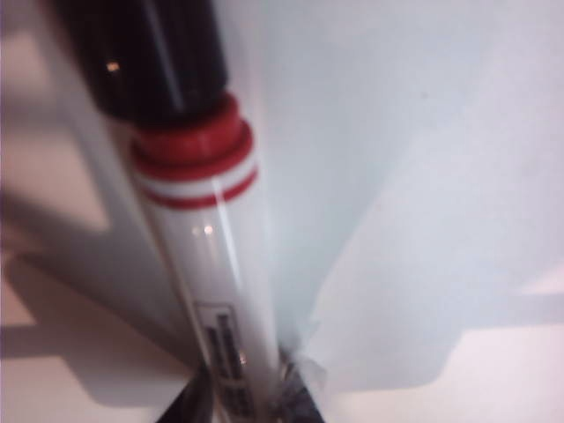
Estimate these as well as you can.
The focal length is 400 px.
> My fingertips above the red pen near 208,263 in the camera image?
No.
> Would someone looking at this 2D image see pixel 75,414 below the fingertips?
Yes.
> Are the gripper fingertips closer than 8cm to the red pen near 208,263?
Yes.
